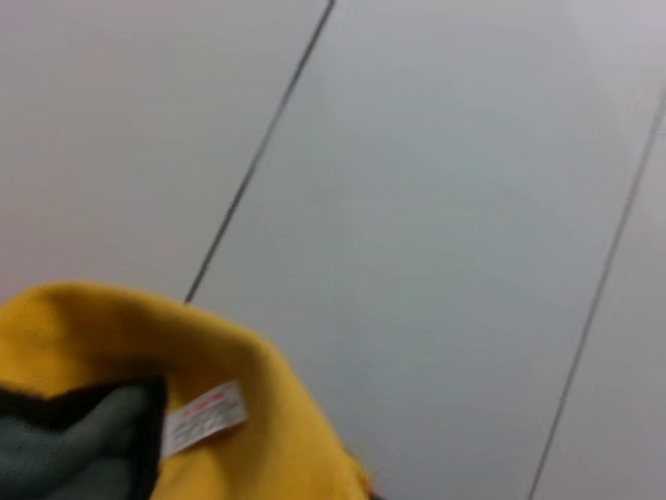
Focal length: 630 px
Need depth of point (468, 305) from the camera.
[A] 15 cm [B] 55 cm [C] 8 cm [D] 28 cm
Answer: B
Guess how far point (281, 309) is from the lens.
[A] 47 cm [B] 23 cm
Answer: A
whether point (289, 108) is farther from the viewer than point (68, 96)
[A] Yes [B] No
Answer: A
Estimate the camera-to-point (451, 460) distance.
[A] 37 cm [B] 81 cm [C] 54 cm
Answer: C
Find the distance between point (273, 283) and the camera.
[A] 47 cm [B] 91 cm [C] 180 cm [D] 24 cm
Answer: A
